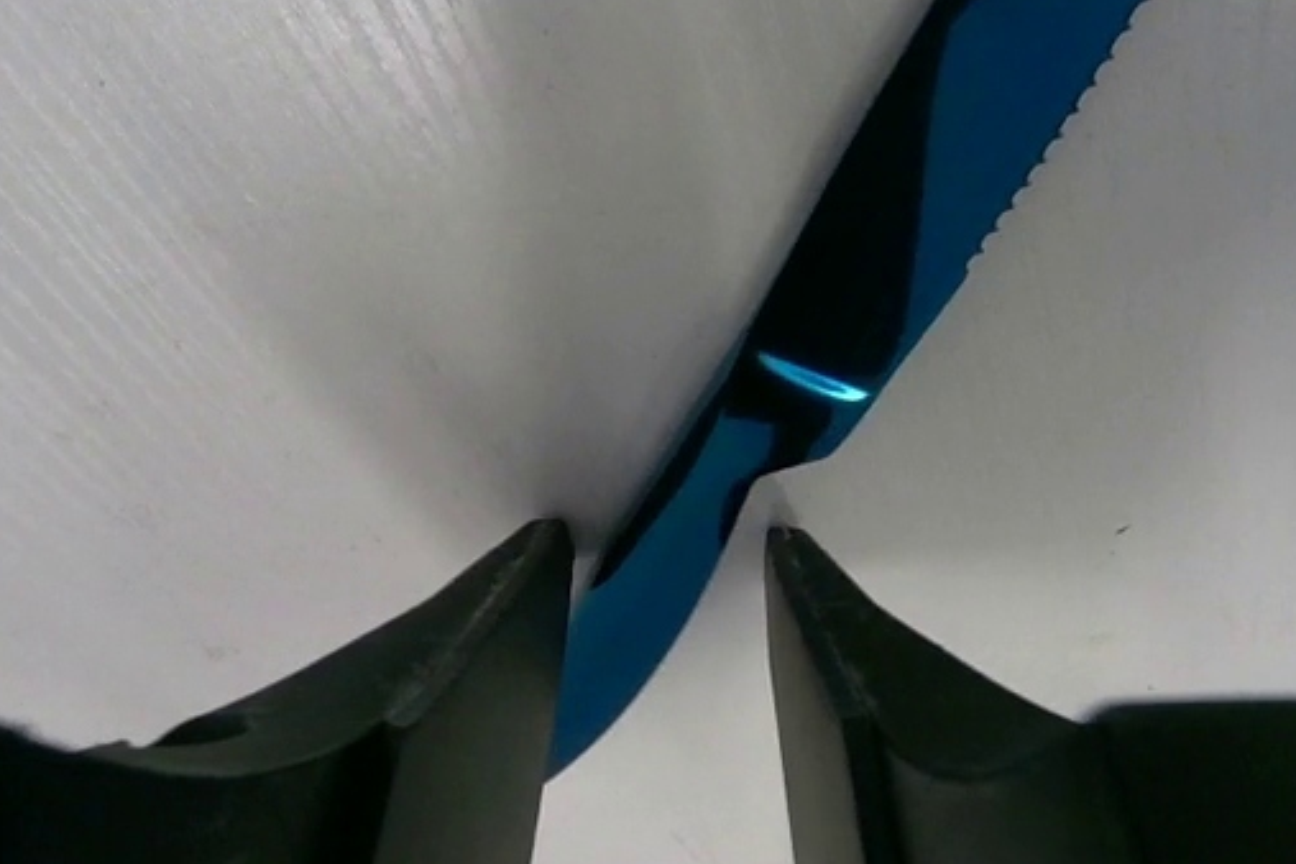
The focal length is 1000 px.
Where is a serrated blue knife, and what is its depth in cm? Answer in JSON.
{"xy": [987, 159], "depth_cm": 10.4}
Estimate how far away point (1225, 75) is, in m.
0.101
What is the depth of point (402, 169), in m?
0.110
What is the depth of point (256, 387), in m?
0.131
